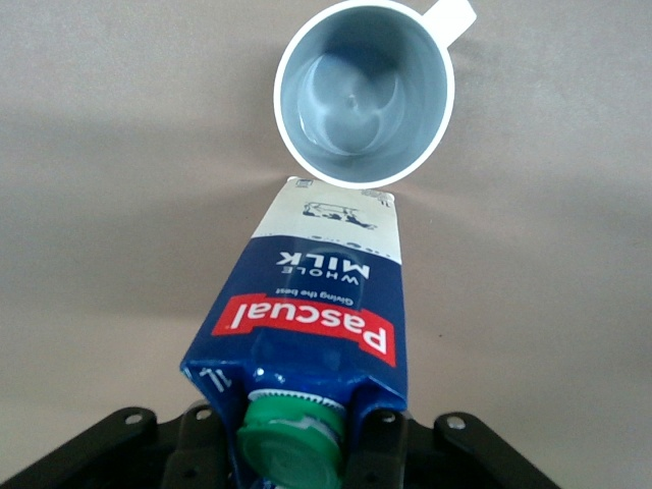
Input: From the camera, how far is pixel (265,118)?
Output: approx. 26.8 cm
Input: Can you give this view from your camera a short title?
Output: Milk carton beside an empty mug
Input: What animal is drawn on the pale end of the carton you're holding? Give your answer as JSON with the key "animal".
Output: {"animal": "cow"}
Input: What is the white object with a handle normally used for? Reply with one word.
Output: Drinking
Input: please estimate depth for the green cap located at (291,438)
Output: approx. 9.9 cm
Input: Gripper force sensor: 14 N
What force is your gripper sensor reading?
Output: My gripper force sensor reads 14 N.
Input: closer to camera: pixel (38,158) or pixel (152,360)?
Output: pixel (38,158)
